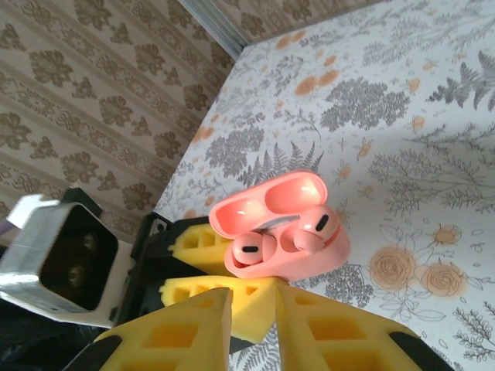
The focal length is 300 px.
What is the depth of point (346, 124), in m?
0.401
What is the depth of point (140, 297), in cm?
16.9
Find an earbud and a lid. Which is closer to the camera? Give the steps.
Earbud: pixel (319, 223), depth ≈ 12.3 cm
Lid: pixel (284, 196), depth ≈ 14.3 cm
Compare the depths: 12.3 < 14.3
Answer: earbud
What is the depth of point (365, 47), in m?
0.447
